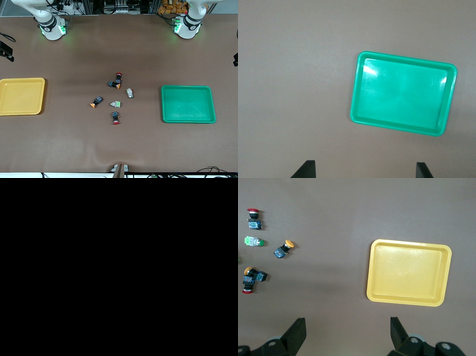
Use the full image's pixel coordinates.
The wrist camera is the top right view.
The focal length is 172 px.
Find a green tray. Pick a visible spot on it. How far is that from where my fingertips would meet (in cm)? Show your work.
Where the fingertips would meet: pixel (366, 172), depth ≈ 16.4 cm
Green tray: pixel (402, 92), depth ≈ 61.3 cm
Forward = object depth - fingertip depth = 61.3 - 16.4 = 44.9 cm
Right of the fingertips ≈ 10.1 cm
Down from the fingertips ≈ -11.6 cm
Straight-line distance = sqrt(forward^2 + right^2 + down^2) = sqrt(44.9^2 + 10.1^2 + (-11.6)^2) = 47.5 cm
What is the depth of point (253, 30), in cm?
61.5
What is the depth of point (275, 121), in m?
0.66
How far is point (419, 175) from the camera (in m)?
0.14
